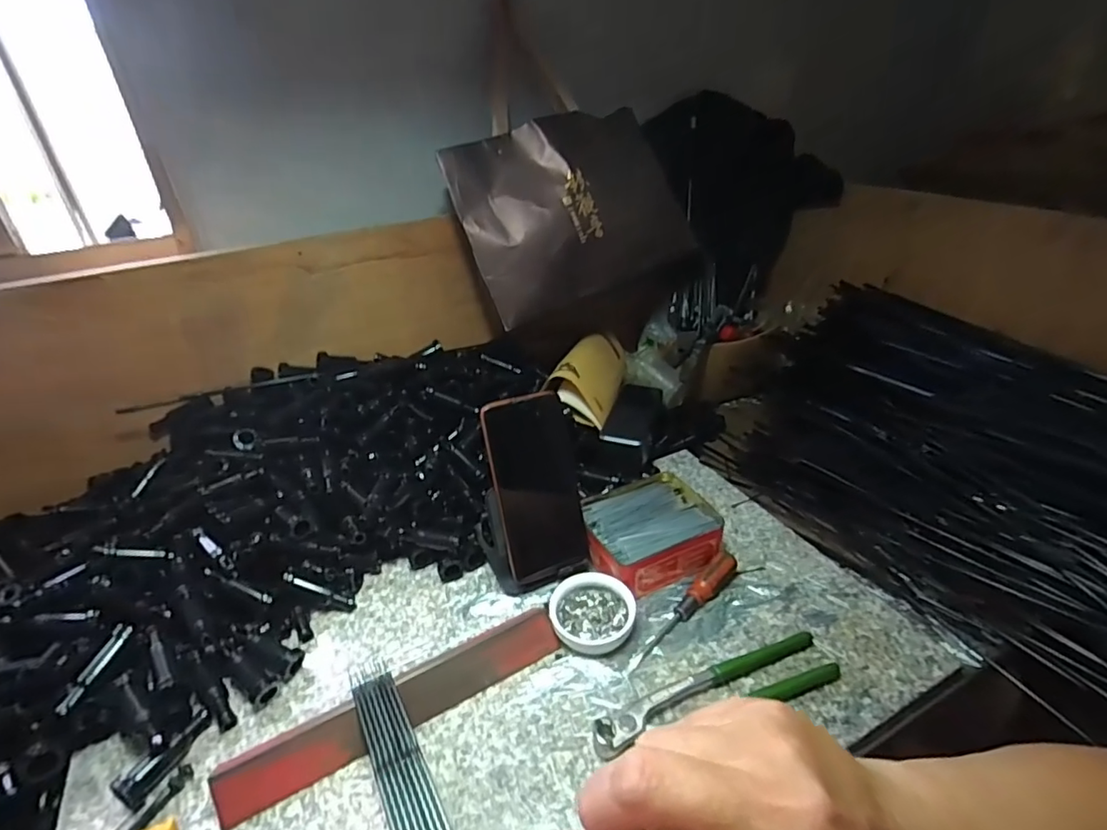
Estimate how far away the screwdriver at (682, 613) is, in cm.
49.4
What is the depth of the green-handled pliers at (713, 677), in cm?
43.1
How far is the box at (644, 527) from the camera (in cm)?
56.0
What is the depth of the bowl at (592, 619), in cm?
49.2
